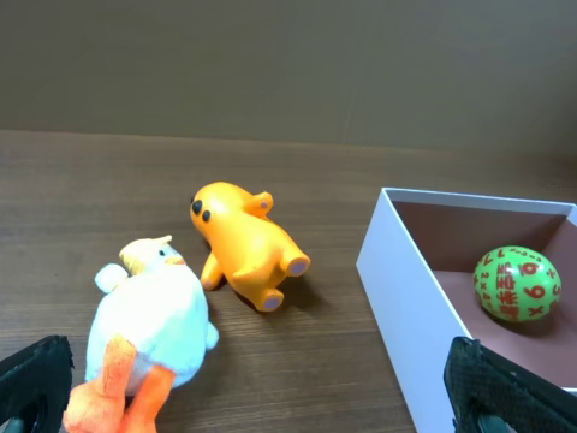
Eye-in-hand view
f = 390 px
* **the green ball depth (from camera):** 0.321 metres
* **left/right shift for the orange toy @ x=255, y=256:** 0.004 metres left
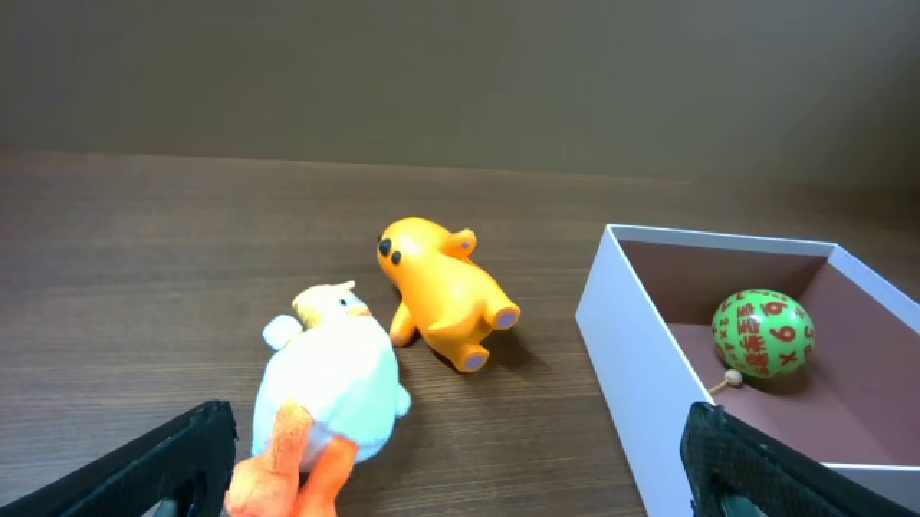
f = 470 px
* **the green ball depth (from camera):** 0.324 metres
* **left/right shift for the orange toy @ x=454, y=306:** 0.004 metres left
